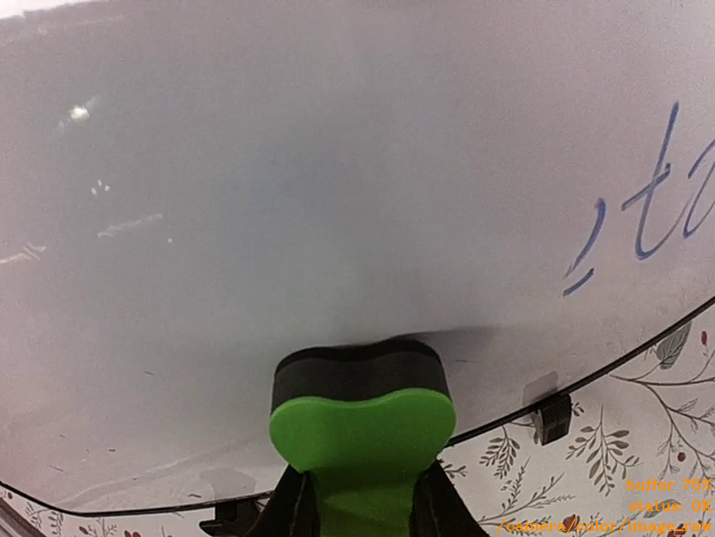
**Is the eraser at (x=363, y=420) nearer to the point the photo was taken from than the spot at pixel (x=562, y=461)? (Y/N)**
Y.

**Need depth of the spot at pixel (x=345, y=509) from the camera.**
3 inches.

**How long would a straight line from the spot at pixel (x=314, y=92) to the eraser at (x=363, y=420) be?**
2 inches.

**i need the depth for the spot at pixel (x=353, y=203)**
3 inches.

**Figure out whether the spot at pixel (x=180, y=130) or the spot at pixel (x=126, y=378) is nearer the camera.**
The spot at pixel (x=180, y=130).

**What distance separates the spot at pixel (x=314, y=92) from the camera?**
2 inches.

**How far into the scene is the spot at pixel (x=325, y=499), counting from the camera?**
3 inches.

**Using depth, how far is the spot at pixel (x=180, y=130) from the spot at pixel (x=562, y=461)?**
8 inches.

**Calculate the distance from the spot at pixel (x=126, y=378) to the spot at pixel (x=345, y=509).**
3 inches.

